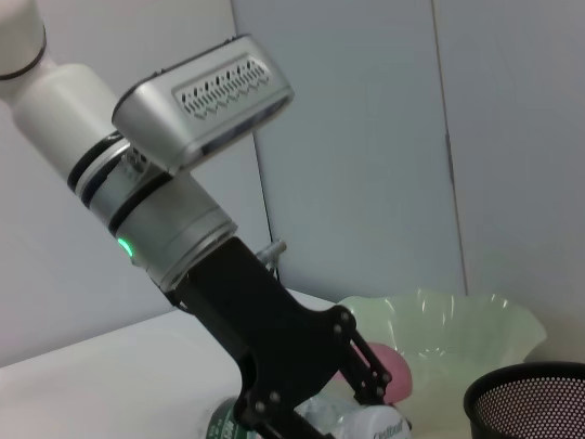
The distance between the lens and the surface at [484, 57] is 55.8 centimetres.
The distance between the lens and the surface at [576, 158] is 51.0 centimetres.
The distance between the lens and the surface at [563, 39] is 49.3 centimetres.
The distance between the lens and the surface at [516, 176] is 56.3 centimetres.
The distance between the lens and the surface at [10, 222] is 79.1 centimetres.
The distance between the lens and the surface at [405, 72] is 64.4 centimetres.
